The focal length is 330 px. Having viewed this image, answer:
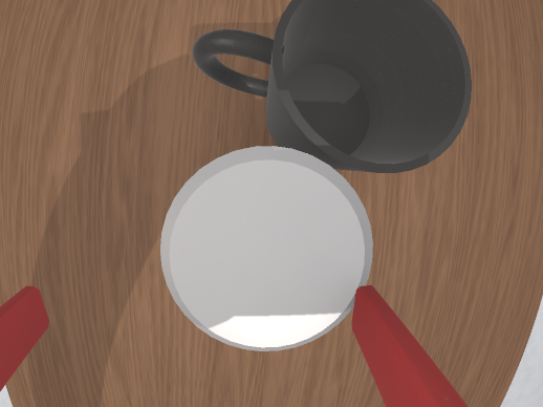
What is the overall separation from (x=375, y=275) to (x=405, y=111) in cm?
12.1

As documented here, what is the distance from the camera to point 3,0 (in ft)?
0.607

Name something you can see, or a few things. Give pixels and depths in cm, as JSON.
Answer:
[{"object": "mug", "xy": [354, 73], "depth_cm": 19.6}, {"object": "can", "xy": [266, 249], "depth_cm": 9.4}]

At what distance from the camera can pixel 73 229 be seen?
21.3 centimetres

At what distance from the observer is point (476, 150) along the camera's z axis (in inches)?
8.53

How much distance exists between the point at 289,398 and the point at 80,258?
0.196 metres

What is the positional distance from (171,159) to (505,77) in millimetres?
268

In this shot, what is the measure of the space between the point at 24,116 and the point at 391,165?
255 mm

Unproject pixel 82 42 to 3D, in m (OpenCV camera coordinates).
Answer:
(-0.137, -0.120, 0.196)

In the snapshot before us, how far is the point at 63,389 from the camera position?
229 mm

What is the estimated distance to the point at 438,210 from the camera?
0.221 m

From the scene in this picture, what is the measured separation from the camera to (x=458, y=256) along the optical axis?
226 millimetres

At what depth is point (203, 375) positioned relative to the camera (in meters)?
0.230

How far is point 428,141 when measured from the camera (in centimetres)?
11.3

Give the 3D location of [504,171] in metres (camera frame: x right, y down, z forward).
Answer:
(0.187, -0.026, 0.220)
